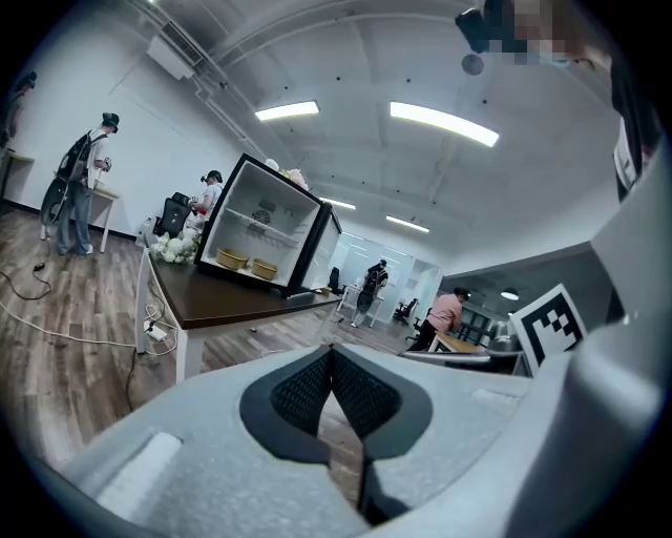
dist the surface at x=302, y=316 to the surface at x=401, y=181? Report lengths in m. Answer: 4.00 m
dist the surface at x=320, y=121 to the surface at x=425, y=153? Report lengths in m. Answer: 2.34 m
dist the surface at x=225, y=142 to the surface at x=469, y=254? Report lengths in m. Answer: 6.67 m
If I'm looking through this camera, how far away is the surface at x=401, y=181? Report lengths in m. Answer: 3.65 m
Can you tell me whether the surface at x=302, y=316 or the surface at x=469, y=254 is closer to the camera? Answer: The surface at x=302, y=316
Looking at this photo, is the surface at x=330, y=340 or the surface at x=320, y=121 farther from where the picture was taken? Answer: The surface at x=320, y=121
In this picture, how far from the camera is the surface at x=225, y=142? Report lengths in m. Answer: 2.43 m
